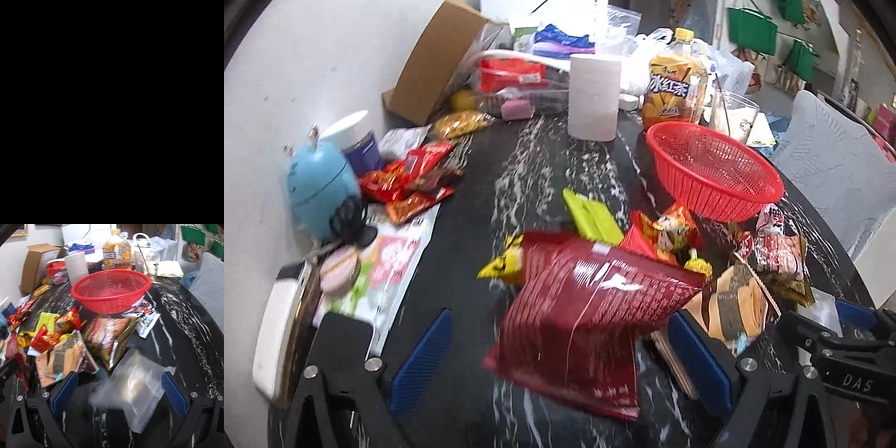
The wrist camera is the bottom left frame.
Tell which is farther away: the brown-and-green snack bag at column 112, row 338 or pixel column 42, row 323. Pixel column 42, row 323.
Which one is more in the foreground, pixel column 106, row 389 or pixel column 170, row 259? Pixel column 106, row 389.
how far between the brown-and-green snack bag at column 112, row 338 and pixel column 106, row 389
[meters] 0.072 m.
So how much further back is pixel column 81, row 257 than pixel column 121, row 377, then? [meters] 0.130 m.
